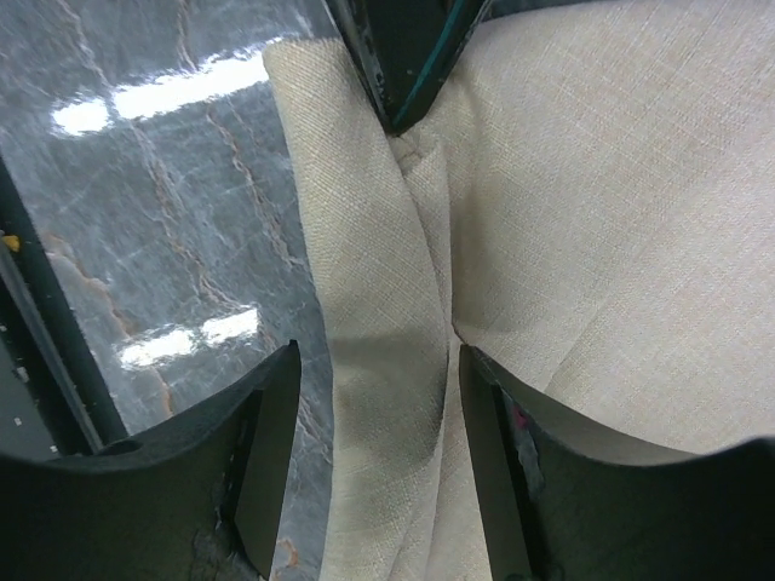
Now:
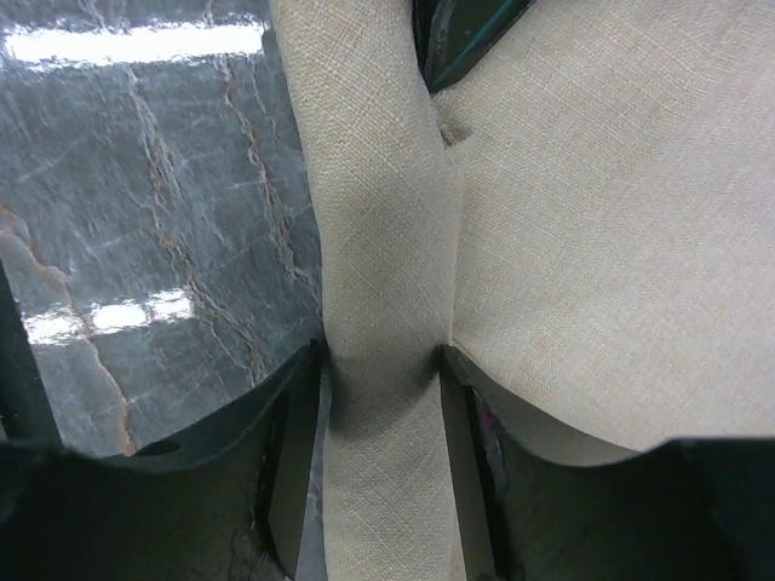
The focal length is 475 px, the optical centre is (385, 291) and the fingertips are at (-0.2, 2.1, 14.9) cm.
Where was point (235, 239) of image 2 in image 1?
[234, 238]
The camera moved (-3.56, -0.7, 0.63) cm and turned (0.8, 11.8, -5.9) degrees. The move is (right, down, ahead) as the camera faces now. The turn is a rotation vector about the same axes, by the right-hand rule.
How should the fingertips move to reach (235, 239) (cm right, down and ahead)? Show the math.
In image 1: (234, 238)
Lens distortion: small
Without the rotation = (234, 238) rotated by (-0.8, -11.8, 5.9) degrees = (124, 218)
Parallax in x = 124 - 235 = -111 px
Pixels from centre = 124 - 385 = -261 px
Depth = (focal length * move right - pixels from centre * move ahead) / parallax = (475 * (-3.56) - (-261) * 0.63) / (-111) = (-1691 - (-164.43)) / (-111) = -1526.57 / (-111) = 13.8 cm
Right of the camera = (x - centre x) * depth / focal length = (235 - 385) * 13.8 / 475 = -4.4 cm
Down from the camera = (y - centre y) * depth / focal length = (239 - 291) * 13.8 / 475 = -1.5 cm
Offset = (right, down, depth) - fingertips = (-4.4, -1.5, 13.8) - (-0.2, 2.1, 14.9) = (-4.2, -3.6, -1.1) cm
Between the fingers? no
